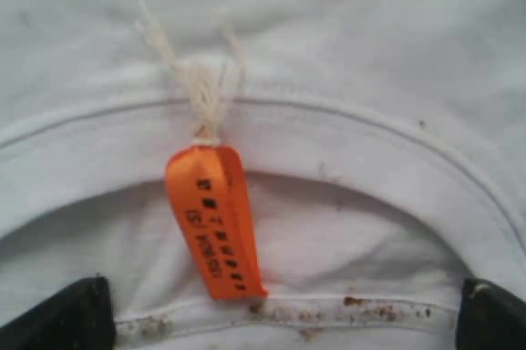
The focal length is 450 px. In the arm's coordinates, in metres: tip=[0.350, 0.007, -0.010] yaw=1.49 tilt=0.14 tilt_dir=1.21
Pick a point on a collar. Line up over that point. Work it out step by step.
Collar: at (357, 148)
Spot straight below the gripper: (283, 284)
Error right in the picture ≈ 0.020 m
Error up in the picture ≈ 0.041 m
Picture right, in the arm's axes = (cos(yaw), sin(yaw)) = (cos(1.49), sin(1.49)) = (0.081, 0.997)
Picture up, in the arm's axes = (-sin(yaw), cos(yaw)) = (-0.997, 0.081)
Move = error right × picture right + error up × picture up = 0.020 × (0.081, 0.997) + 0.041 × (-0.997, 0.081) = (-0.039, 0.023) m
Target = tip + move = (0.350, 0.007) + (-0.039, 0.023) = (0.311, 0.030) m
Distance to move = √((-0.039)² + 0.023²) = 0.045 m
Already lined up (within 0.02 m)? 0.045 ≥ 0.02, so no
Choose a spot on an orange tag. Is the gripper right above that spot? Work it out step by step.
Orange tag: at (216, 221)
Spot straight below the gripper: (283, 284)
Error right in the picture ≈ -0.017 m
Error up in the picture ≈ 0.030 m
Picture right, in the arm's axes = (cos(yaw), sin(yaw)) = (cos(1.49), sin(1.49)) = (0.081, 0.997)
Picture up, in the arm's axes = (-sin(yaw), cos(yaw)) = (-0.997, 0.081)
Move = error right × picture right + error up × picture up = -0.017 × (0.081, 0.997) + 0.030 × (-0.997, 0.081) = (-0.031, -0.015) m
Target = tip + move = (0.350, 0.007) + (-0.031, -0.015) = (0.319, -0.008) m
Distance to move = √((-0.031)² + (-0.015)²) = 0.034 m
Lined up (within 0.02 m)? 0.034 ≥ 0.02, so no
